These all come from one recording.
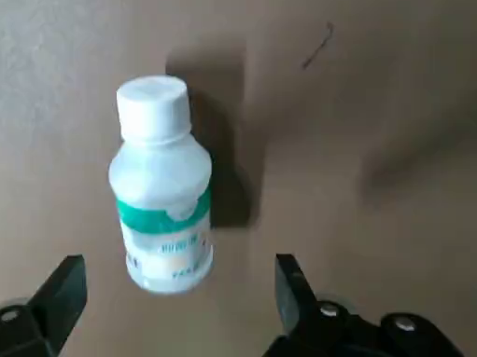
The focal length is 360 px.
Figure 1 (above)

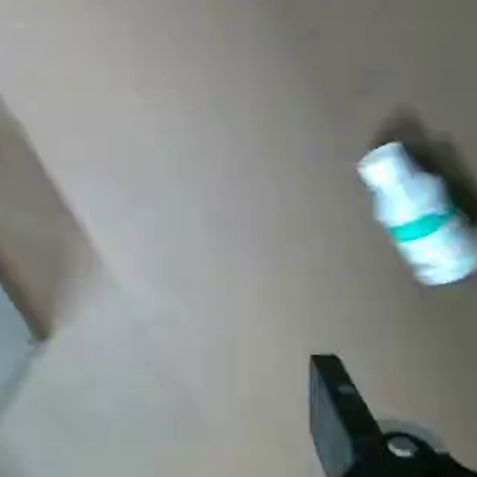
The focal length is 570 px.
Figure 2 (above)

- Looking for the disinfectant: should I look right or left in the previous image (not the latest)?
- left
